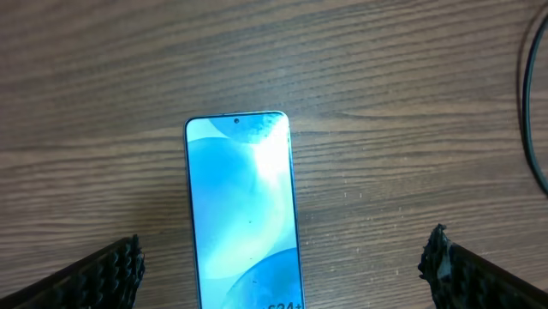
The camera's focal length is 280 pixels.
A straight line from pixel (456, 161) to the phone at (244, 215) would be 18.2 centimetres long.
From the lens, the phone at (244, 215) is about 20.3 centimetres away.
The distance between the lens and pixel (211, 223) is 19.9 centimetres.
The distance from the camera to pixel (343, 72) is 22.2 centimetres.
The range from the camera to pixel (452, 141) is 23.3 centimetres.
